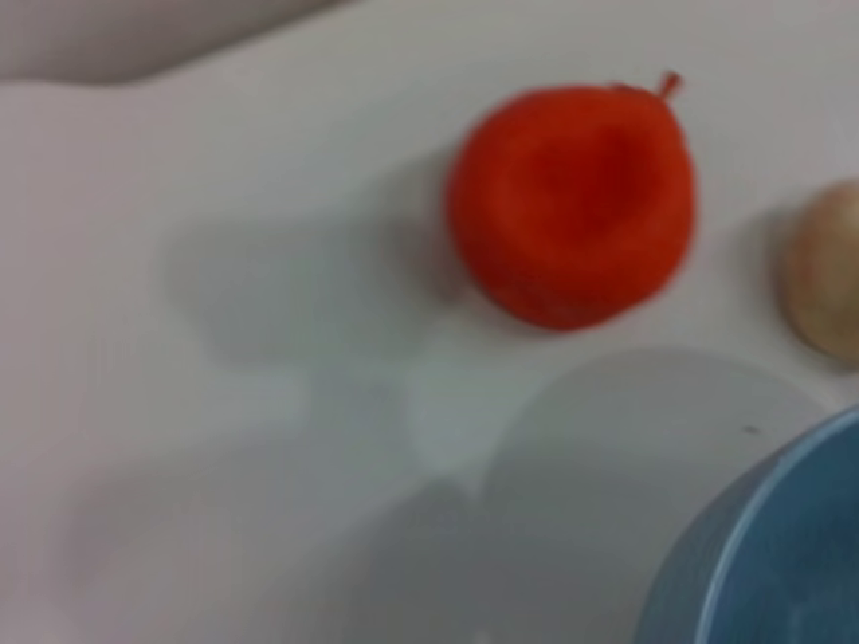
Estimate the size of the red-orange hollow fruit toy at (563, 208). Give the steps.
True size ≈ 7.8 cm
Opposite edges: (447, 222), (695, 194)
Size in the image = √((695 - 447)² + (222 - 194)²) = 250 px
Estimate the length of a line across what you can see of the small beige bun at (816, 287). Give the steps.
True size ≈ 5.4 cm
Opposite edges: (816, 195), (816, 349)
Size in the image = 349 - 195 = 154 px
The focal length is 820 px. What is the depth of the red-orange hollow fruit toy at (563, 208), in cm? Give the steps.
Depth = focal length · true size / size in the image = 820 · 7.8 / 250 = 25.6 cm
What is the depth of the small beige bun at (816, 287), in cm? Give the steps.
Depth = focal length · true size / size in the image = 820 · 5.4 / 154 = 28.8 cm
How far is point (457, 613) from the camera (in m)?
0.26
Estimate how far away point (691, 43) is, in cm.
33.6
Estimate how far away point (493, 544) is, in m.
0.26
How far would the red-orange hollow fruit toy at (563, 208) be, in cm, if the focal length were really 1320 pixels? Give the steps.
Depth = focal length · true size / size in the image = 1320 · 7.8 / 250 = 41.2 cm
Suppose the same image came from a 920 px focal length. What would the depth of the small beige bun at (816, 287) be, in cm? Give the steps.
Depth = focal length · true size / size in the image = 920 · 5.4 / 154 = 32.3 cm
